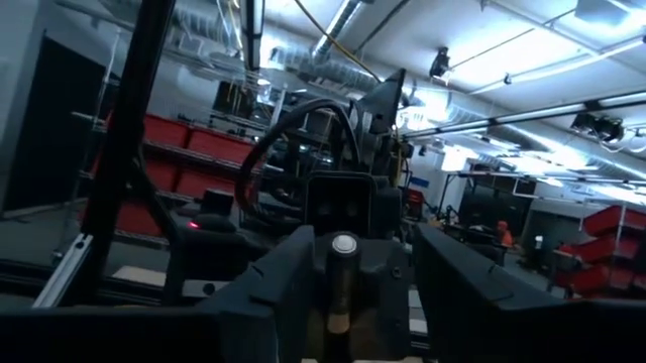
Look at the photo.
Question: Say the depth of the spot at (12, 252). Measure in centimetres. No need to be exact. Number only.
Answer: 231

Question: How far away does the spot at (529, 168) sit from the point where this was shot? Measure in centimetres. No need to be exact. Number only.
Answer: 481

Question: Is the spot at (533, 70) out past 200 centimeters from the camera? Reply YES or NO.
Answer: YES

